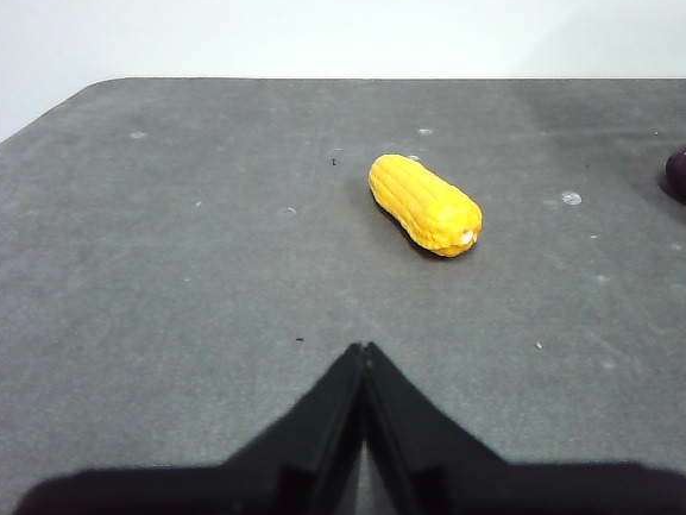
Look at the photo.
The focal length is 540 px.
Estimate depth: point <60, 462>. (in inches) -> 9.7 in or so.
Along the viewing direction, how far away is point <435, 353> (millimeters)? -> Somewhere near 295 mm.
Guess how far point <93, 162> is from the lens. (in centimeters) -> Maybe 52.1 cm.
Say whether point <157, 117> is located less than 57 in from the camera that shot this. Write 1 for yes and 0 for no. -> 1
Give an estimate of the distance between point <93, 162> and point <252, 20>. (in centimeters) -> I get 30.5 cm.
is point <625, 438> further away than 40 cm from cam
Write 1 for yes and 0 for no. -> 0
